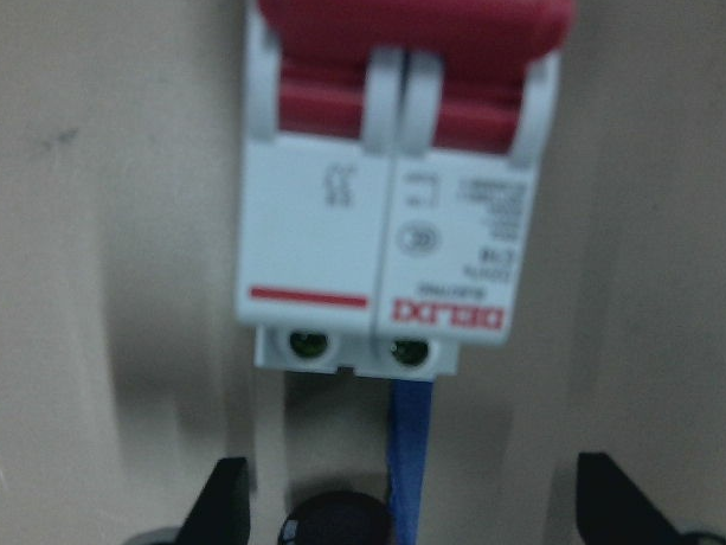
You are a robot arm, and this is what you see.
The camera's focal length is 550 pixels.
What distance is point 653,70 from the camera at, in centimetres?
Somewhere near 12.7cm.
What distance is point 565,306 from the camera at, in centimetres?
Somewhere near 14.2cm.
What distance is point 184,478 from the camera at, in centimetres?
Somewhere near 15.1cm.
What distance is point 488,513 from the camera at, in centimetres?
Somewhere near 15.9cm.
What distance is point 126,288 from the camera at, in centimetres?
Somewhere near 13.5cm.
What distance is point 371,173 from the camera at, in centimetres?
Somewhere near 6.5cm.
What's the straight distance from point 184,478 over to point 565,306, in centimetres?
Roughly 11.3cm in a straight line.
Distance of point 488,513 relative to point 107,261, in centimetres?
Approximately 12.5cm.
